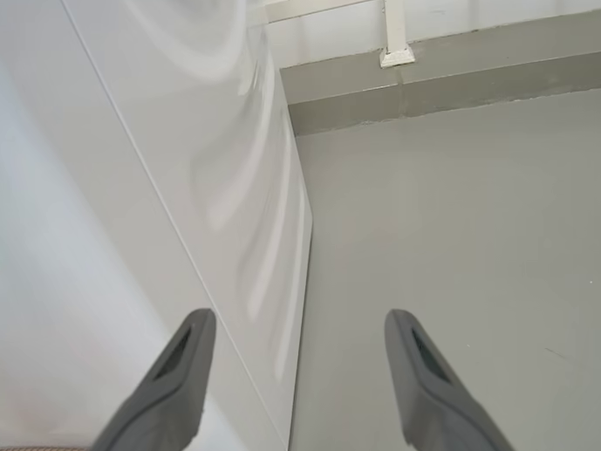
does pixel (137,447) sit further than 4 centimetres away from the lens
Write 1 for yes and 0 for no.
1
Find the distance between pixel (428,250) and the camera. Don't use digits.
Sixty-four centimetres
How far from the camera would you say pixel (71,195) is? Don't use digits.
Seventeen centimetres
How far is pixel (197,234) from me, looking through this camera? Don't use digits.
Twenty-seven centimetres
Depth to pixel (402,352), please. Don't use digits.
Nine centimetres
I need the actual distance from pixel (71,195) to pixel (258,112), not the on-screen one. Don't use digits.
Thirty-two centimetres
